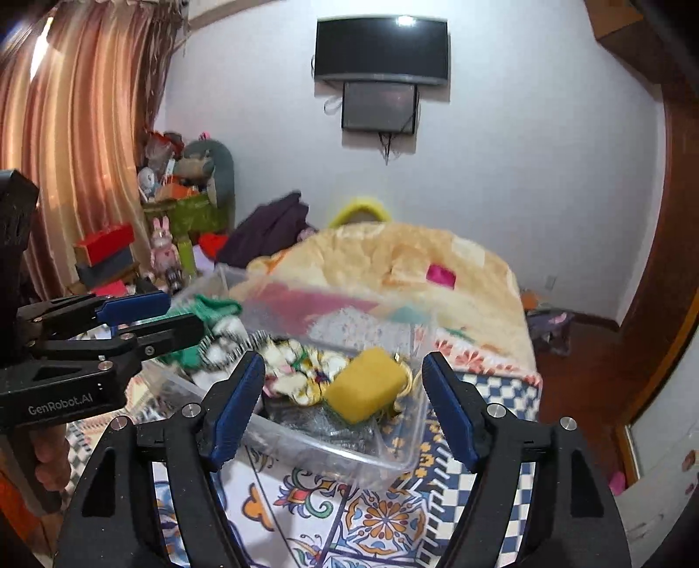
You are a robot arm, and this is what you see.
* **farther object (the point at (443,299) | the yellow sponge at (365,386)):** the point at (443,299)
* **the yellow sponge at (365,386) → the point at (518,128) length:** 1.612 metres
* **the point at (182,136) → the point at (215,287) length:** 2.028 metres
